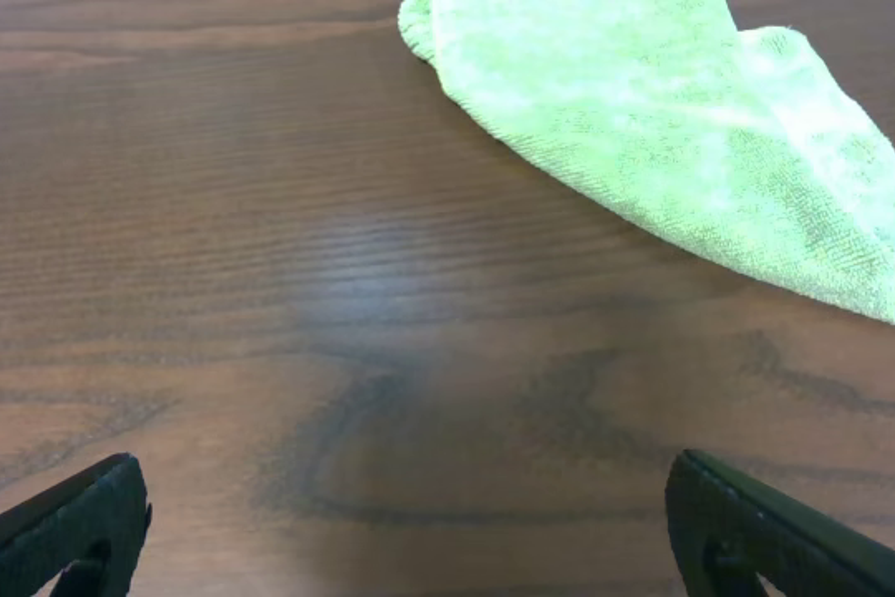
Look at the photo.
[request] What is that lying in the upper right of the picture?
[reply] A light green cloth
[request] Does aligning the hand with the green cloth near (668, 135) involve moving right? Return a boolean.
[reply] True
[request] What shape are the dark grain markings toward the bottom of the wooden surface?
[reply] They form curved, wavy bands.
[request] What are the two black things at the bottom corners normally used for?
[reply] Gripping and holding objects
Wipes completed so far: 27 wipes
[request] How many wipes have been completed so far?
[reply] 27 wipes
